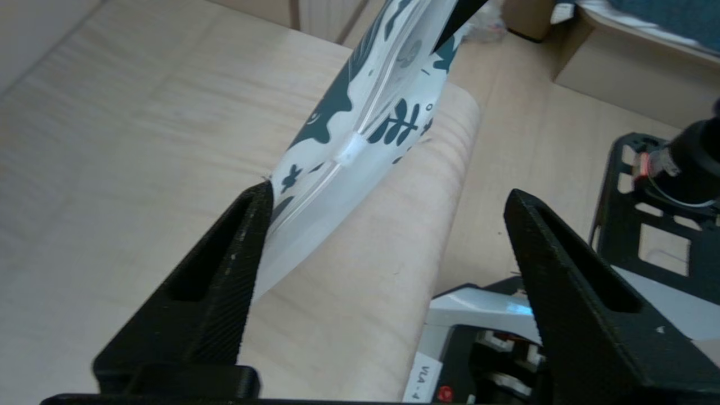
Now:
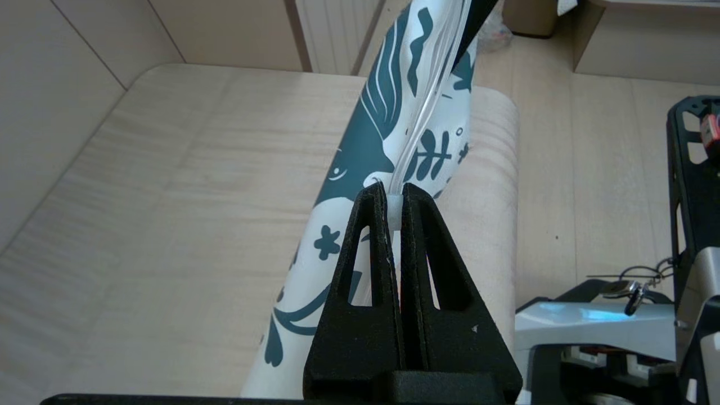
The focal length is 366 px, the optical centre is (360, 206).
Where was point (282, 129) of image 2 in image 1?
[261, 82]
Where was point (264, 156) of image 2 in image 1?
[238, 105]
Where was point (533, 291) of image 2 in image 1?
[466, 277]
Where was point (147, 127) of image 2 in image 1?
[122, 48]
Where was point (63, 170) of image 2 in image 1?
[24, 73]
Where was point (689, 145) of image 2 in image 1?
[621, 175]
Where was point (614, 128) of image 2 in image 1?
[574, 143]
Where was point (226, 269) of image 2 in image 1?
[184, 205]
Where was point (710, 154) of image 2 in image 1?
[635, 187]
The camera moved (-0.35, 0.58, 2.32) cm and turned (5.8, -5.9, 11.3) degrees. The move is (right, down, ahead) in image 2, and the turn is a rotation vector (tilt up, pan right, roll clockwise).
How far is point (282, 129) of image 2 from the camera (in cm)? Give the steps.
Match in image 1: (261, 82)
Lens distortion: small
Corrected for the turn = (261, 82) rotated by (-5.8, 5.9, -11.3) degrees = (285, 141)
Parallax in y = 141 - 129 = 12 px
Pixels from centre = 141 - 206 = -65 px
Depth = (focal length × move down - pixels from centre × move ahead) / parallax = (366 × 0.58 - (-65) × 2.32) / 12 = (212.28 - (-150.8)) / 12 = 363.08 / 12 = 30.3 cm
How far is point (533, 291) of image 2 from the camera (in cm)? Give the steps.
Match in image 1: (466, 277)
Lens distortion: small
Corrected for the turn = (466, 277) rotated by (-5.8, 5.9, -11.3) degrees = (528, 292)
Parallax in x = 528 - 533 = -5 px, too small to triangulate
Depth ≈ 93.7 cm
